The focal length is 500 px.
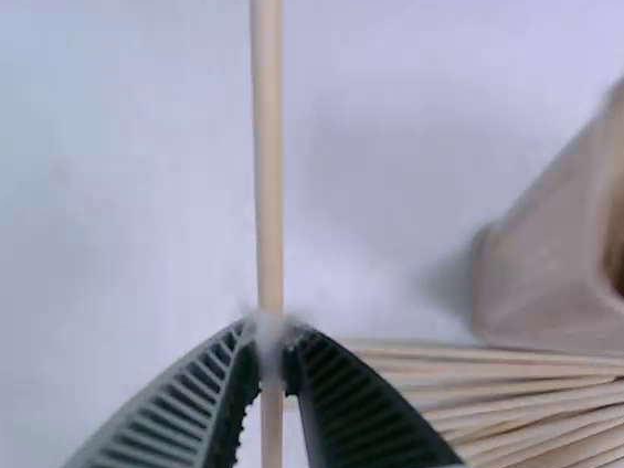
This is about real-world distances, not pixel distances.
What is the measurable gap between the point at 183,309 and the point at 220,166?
10.2 cm

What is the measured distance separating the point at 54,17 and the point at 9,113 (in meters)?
0.083

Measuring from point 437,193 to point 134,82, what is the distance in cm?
23.2

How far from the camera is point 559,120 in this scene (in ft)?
1.077

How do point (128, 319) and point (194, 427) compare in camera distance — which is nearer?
point (194, 427)

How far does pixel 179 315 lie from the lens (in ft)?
1.076

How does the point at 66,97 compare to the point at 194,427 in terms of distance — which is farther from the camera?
the point at 66,97

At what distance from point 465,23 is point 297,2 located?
0.118 m

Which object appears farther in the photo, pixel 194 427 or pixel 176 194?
pixel 176 194

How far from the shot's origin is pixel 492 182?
0.324m

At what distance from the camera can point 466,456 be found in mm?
293

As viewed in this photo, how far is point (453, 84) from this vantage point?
34.0 centimetres

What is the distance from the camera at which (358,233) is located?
1.069 ft

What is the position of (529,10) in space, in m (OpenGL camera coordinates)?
(0.146, 0.150, -0.344)

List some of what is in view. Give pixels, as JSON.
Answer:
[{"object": "single chopstick", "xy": [265, 166]}, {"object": "basket", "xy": [561, 269]}]

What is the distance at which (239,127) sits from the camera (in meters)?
0.351

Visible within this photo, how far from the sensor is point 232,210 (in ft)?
1.111

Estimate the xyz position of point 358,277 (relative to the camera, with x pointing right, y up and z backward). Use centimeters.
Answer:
(3.0, -2.8, -32.0)
